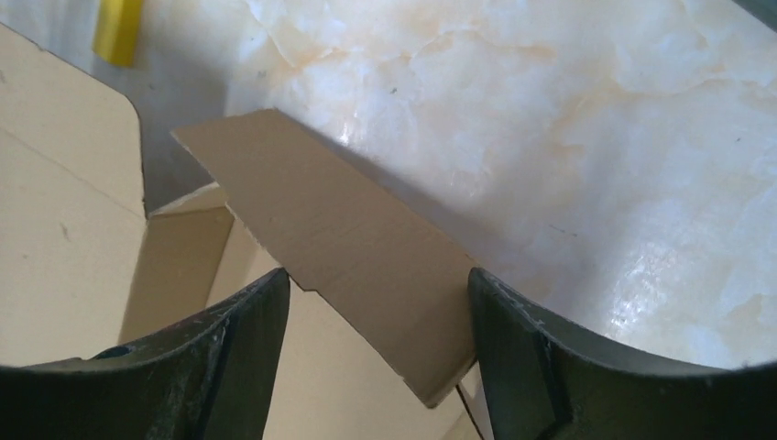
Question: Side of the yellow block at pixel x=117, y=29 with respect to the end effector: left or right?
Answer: left

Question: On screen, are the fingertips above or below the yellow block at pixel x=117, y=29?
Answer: below

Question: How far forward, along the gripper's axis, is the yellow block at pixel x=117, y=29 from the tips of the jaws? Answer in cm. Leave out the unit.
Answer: 19.1

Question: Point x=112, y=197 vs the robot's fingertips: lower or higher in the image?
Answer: higher

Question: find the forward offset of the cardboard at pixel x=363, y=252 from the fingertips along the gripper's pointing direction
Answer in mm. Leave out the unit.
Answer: 11

